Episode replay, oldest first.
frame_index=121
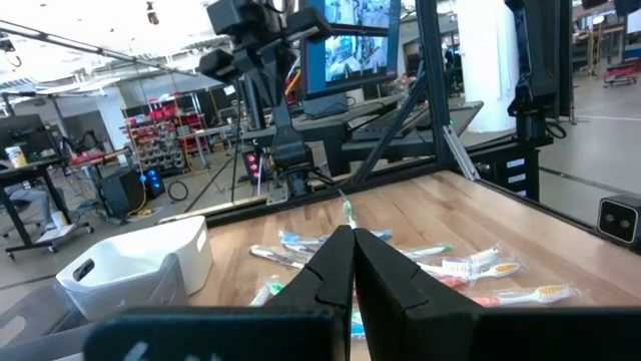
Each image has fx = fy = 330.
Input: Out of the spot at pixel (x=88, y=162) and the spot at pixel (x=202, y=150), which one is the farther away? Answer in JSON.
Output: {"estimate": "spot at pixel (x=202, y=150)"}
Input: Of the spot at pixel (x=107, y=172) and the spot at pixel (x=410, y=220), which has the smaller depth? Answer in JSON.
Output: {"estimate": "spot at pixel (x=410, y=220)"}
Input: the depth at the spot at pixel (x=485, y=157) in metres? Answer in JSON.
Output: {"estimate_m": 0.84}
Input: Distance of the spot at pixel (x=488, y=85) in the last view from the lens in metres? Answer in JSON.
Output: {"estimate_m": 3.63}
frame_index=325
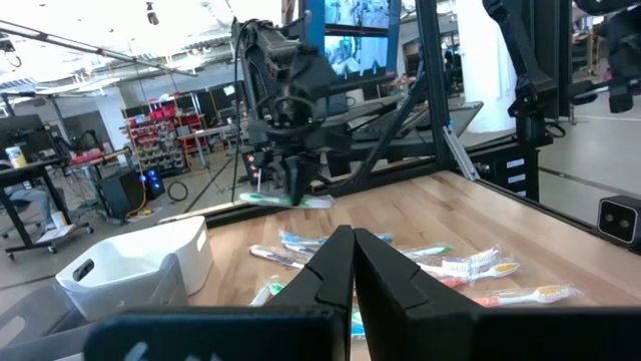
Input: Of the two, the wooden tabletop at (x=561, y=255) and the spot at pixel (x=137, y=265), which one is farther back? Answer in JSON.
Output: {"estimate": "spot at pixel (x=137, y=265)"}
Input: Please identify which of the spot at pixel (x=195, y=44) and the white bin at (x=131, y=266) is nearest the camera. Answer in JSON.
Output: {"estimate": "white bin at (x=131, y=266)"}
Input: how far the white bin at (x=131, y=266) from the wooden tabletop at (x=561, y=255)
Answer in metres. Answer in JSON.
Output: {"estimate_m": 0.64}
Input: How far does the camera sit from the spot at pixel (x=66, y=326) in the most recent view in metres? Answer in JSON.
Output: {"estimate_m": 0.42}
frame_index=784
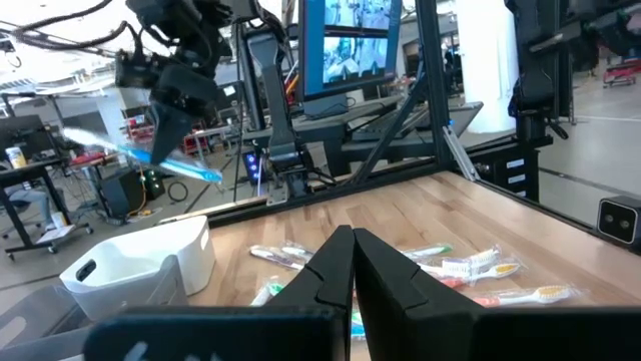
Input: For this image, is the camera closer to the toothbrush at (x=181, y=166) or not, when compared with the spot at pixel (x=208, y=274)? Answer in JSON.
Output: {"estimate": true}
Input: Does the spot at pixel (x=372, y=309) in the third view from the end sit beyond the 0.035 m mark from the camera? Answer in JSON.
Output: {"estimate": true}
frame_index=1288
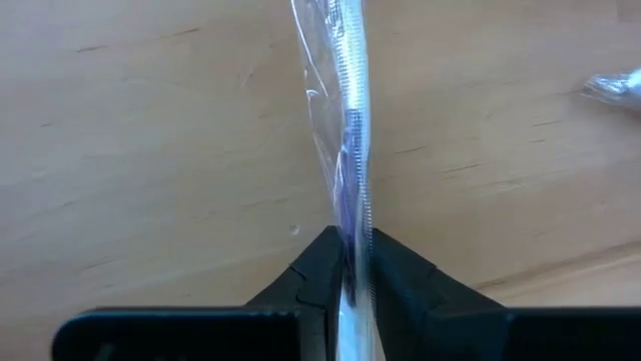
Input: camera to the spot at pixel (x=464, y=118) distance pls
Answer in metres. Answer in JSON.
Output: {"estimate_m": 0.12}
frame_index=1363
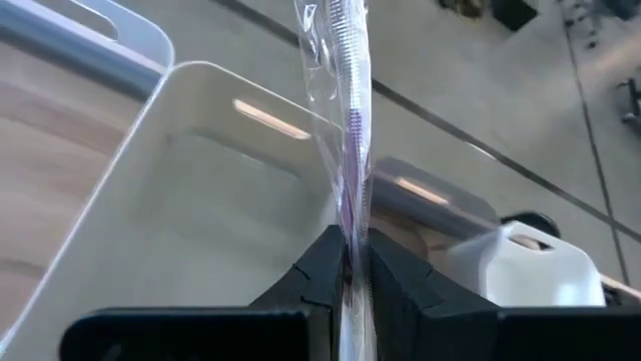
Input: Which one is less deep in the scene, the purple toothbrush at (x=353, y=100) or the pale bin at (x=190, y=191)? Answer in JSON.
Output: {"estimate": "purple toothbrush"}
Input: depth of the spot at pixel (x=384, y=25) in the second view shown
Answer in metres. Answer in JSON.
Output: {"estimate_m": 1.19}
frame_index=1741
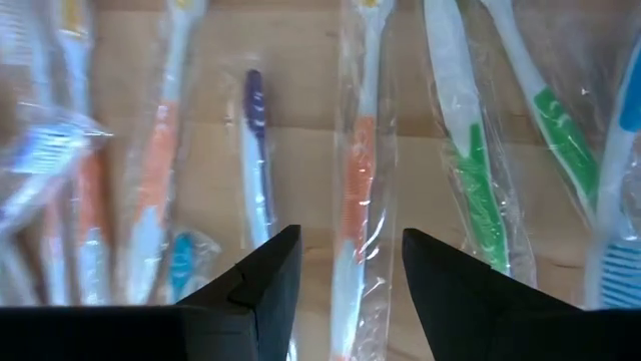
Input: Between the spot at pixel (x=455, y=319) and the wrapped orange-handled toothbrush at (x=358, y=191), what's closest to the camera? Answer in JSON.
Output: {"estimate": "spot at pixel (x=455, y=319)"}
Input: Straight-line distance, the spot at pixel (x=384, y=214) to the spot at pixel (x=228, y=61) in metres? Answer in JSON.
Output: {"estimate_m": 0.09}
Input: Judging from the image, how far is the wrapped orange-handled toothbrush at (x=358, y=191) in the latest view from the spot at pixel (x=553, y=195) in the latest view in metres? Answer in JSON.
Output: {"estimate_m": 0.07}
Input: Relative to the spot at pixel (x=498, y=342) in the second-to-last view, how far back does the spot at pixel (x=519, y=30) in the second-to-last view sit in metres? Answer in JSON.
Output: {"estimate_m": 2.52}
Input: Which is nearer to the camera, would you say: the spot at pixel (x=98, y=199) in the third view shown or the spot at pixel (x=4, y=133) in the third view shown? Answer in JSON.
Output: {"estimate": "spot at pixel (x=4, y=133) in the third view shown"}
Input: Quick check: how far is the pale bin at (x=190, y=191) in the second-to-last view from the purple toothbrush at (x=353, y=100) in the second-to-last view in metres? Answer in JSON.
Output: {"estimate_m": 0.17}
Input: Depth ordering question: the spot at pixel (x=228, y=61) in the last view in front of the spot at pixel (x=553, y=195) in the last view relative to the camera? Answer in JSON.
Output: {"estimate": false}
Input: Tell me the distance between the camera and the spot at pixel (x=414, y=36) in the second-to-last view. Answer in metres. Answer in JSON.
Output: {"estimate_m": 1.87}
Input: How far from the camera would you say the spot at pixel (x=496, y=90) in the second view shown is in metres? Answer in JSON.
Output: {"estimate_m": 3.63}
